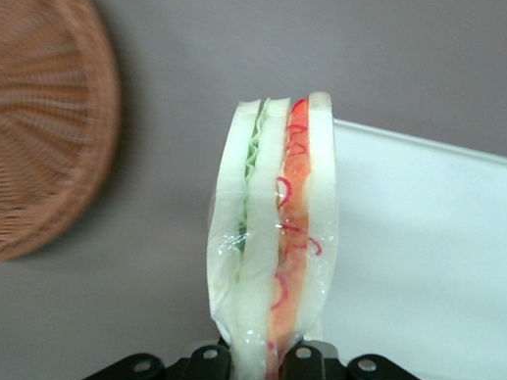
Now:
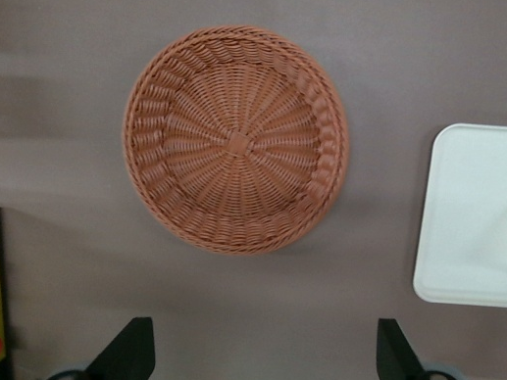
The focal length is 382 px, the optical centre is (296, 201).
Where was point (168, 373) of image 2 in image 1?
out of view
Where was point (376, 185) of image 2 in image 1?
[183, 186]
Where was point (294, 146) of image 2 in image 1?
[57, 109]
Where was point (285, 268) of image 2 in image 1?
[46, 290]
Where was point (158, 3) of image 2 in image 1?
out of view
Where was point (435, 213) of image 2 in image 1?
hidden
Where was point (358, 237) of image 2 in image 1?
[154, 257]
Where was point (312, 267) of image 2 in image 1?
[85, 293]
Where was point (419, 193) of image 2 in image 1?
hidden
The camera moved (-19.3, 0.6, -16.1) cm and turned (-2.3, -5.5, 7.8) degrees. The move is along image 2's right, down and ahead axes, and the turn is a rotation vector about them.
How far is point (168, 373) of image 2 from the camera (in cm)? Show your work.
Same point in image 1: out of view, so can't triangulate
Depth by eye ≈ 63.6 cm
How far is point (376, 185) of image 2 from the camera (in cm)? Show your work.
Same point in image 1: (183, 186)
Lens distortion: small
Corrected for the turn = (183, 186) rotated by (2.3, 5.5, -7.8) degrees = (220, 184)
Shift in x = 220 − 376 = -156 px
Pixels from centre = 220 − 296 = -76 px
Depth = (focal length × move right − pixels from centre × move ahead) ÷ shift = (382 × (-19.3) − (-76) × (-16.1)) ÷ (-156) = (-7372.6 − 1223.6) ÷ (-156) = -8596.2 ÷ (-156) = 55.1 cm
